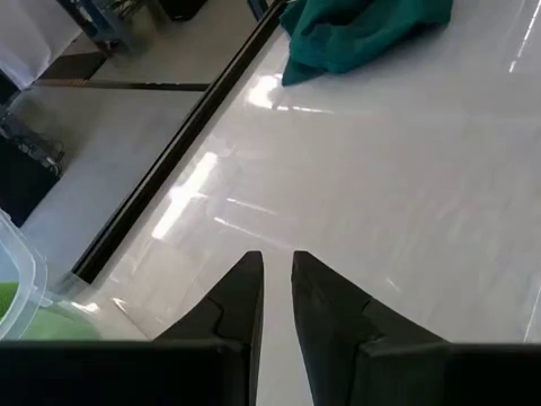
[request] Camera-to-spot at [141, 167] range? No need to be exact.
[reply] 2229 millimeters
[request] quick check: the spot at [268, 192] or the spot at [515, 259] closer to cam?
[reply] The spot at [515, 259]
[request] So how far away from us is the spot at [451, 62] in this picture? No need to be exact.
[reply] 355 millimeters
[request] the spot at [109, 194] further from lens than the spot at [433, 311]
True or false?
[reply] True
[request] what depth is the spot at [12, 41] at
No need to be exact.
[reply] 3643 millimeters
[request] How long would a straight line from the spot at [109, 194] to the spot at [12, 41] be? No need to be exact.
[reply] 2771 millimeters
[request] What is the true 3D distance from the spot at [433, 311] to the spot at [515, 259]? No need to be exact.
[reply] 60 millimeters
[request] Find the real distance, not the image one, between the spot at [268, 192] and the spot at [451, 62]. No need to be exact.
[reply] 211 millimeters
